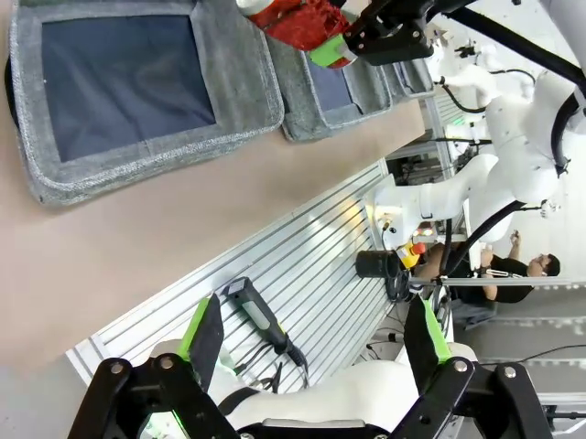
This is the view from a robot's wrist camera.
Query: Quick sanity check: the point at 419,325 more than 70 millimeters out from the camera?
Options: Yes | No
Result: Yes
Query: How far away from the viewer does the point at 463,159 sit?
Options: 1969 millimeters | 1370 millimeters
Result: 1969 millimeters
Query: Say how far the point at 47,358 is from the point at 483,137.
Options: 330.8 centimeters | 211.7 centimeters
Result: 211.7 centimeters
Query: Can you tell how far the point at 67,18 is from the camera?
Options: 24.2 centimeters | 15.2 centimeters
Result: 24.2 centimeters
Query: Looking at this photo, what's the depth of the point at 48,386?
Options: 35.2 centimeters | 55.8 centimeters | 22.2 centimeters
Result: 35.2 centimeters
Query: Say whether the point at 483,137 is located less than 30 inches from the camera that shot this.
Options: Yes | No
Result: No
